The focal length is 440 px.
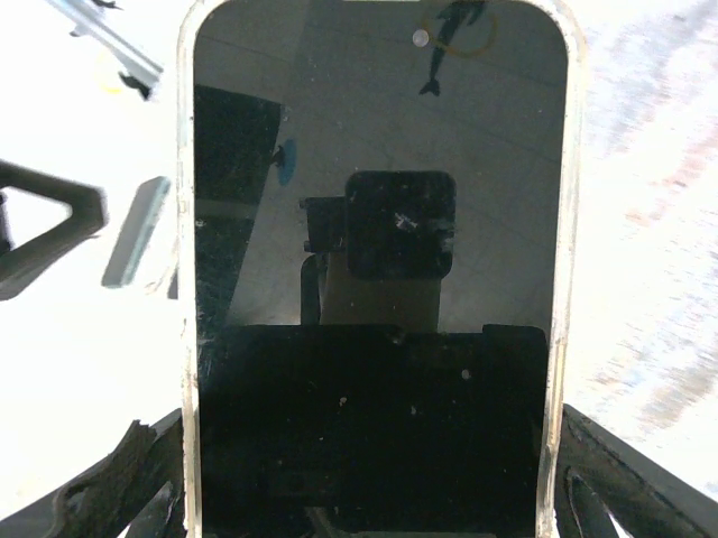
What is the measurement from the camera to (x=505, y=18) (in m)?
0.081

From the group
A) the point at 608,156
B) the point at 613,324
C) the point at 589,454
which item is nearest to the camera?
the point at 589,454

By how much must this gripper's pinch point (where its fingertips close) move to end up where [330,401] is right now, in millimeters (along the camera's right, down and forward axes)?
(-8, -9, -10)

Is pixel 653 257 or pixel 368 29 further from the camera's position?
pixel 653 257

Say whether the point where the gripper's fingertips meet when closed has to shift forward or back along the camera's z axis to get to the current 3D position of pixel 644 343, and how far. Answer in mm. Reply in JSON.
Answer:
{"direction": "forward", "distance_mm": 83}

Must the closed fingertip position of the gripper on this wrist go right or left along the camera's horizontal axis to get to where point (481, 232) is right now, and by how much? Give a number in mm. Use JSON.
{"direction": "right", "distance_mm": 21}

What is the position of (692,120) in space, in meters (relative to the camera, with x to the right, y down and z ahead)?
(0.152, -0.069, 0.200)

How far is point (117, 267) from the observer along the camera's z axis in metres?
0.527

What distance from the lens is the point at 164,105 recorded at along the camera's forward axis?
69.2cm

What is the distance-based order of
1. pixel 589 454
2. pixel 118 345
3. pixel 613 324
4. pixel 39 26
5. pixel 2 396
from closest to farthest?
1. pixel 589 454
2. pixel 613 324
3. pixel 118 345
4. pixel 2 396
5. pixel 39 26

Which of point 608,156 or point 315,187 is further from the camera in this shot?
point 608,156

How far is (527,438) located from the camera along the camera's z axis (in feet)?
0.279

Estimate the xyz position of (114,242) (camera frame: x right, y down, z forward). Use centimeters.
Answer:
(-32.1, -3.5, 56.4)

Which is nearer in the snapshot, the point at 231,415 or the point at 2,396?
the point at 231,415

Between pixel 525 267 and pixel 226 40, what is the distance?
7.2 centimetres

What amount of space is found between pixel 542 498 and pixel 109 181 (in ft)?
2.643

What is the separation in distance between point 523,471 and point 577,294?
5.39 inches

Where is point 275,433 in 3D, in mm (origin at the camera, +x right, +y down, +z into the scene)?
(-17, 32, 85)

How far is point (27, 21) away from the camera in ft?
2.262

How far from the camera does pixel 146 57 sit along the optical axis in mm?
799

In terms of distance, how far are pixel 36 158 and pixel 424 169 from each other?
854 millimetres

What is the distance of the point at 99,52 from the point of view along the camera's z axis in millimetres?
765

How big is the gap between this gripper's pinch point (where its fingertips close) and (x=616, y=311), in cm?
14.3

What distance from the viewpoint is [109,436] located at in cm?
40.0

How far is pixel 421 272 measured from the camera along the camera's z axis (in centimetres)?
8.6

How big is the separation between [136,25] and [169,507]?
0.863 metres
